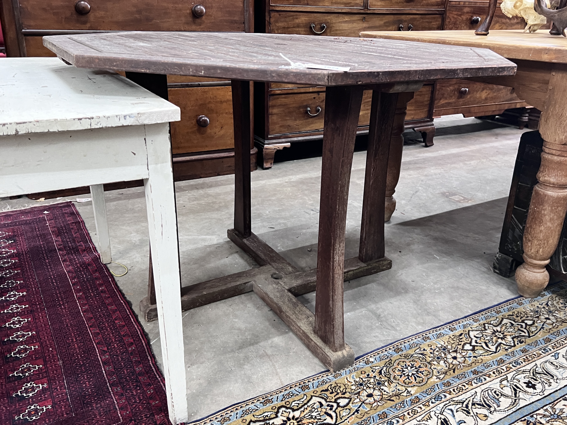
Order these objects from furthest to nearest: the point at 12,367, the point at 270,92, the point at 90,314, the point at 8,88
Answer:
the point at 270,92
the point at 90,314
the point at 12,367
the point at 8,88

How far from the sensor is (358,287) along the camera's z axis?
5.15 feet

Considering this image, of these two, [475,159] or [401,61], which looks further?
[475,159]

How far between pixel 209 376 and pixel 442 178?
2027 mm

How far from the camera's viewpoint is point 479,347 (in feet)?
4.17

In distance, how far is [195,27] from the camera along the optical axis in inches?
90.4

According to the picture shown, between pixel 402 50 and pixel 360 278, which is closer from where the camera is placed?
pixel 402 50

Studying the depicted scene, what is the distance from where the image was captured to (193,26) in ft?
7.52

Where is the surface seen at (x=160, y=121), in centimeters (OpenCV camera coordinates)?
(-21, -15, 79)

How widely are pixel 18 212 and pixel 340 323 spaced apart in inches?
63.6

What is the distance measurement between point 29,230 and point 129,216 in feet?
1.30

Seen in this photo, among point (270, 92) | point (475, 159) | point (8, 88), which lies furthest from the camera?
point (475, 159)

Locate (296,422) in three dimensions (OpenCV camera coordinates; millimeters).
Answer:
(28, 460, 1019)

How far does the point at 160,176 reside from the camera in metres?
0.83

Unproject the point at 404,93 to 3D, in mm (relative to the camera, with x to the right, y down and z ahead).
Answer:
(461, -457, 1777)

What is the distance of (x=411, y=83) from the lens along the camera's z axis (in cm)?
101

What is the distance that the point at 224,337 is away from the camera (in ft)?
4.28

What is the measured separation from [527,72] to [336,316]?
0.91 meters

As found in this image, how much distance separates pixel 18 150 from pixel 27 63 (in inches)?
27.2

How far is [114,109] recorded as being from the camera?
2.55 feet

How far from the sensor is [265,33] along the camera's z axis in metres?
2.45

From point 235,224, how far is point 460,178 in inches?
61.3
